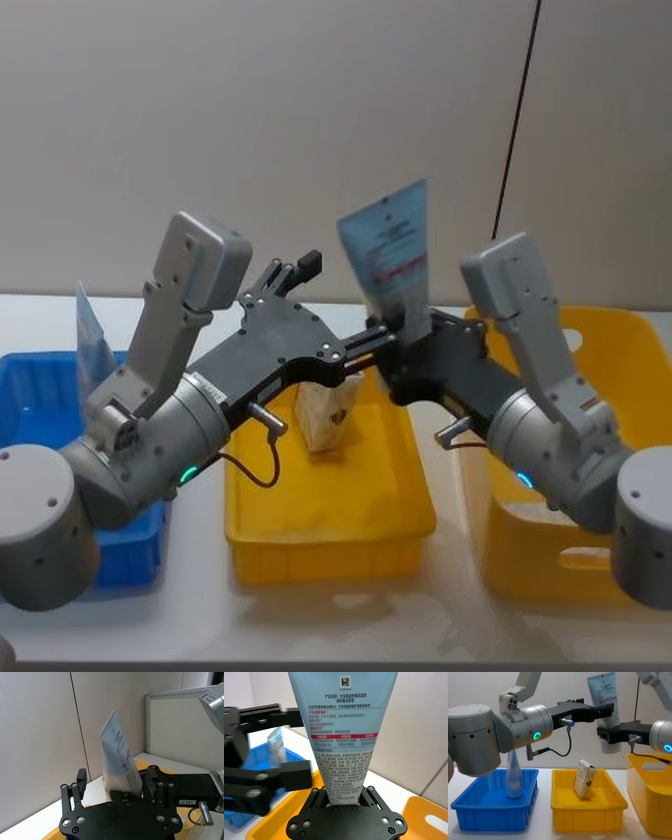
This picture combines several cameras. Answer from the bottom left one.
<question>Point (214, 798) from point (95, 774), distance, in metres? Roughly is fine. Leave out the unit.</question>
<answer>0.59</answer>
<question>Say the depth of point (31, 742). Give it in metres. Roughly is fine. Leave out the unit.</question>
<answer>0.45</answer>
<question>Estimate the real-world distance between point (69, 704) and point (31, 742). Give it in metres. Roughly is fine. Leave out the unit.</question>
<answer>0.19</answer>
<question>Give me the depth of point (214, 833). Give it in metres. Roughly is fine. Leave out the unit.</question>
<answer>0.41</answer>
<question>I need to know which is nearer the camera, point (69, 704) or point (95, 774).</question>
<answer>point (69, 704)</answer>
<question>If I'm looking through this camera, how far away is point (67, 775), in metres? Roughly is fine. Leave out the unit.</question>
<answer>0.59</answer>
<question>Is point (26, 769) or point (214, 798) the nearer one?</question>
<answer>point (214, 798)</answer>
